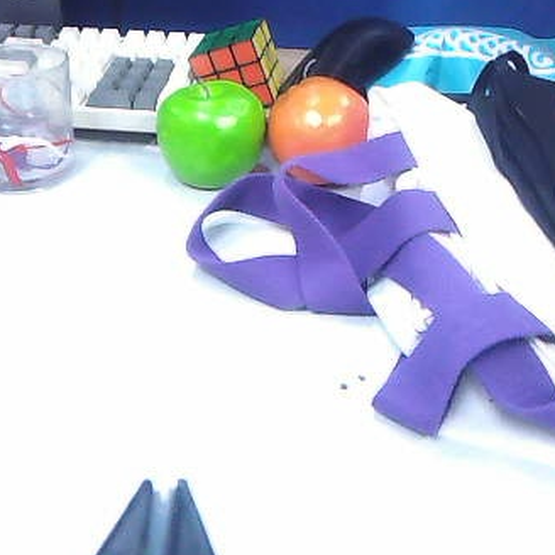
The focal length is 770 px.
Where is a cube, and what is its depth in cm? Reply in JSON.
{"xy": [237, 53], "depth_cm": 61.3}
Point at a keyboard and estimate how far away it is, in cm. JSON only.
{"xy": [129, 70], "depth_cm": 65.0}
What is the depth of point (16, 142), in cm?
53.4
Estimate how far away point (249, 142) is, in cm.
54.0
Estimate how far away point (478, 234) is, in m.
0.406
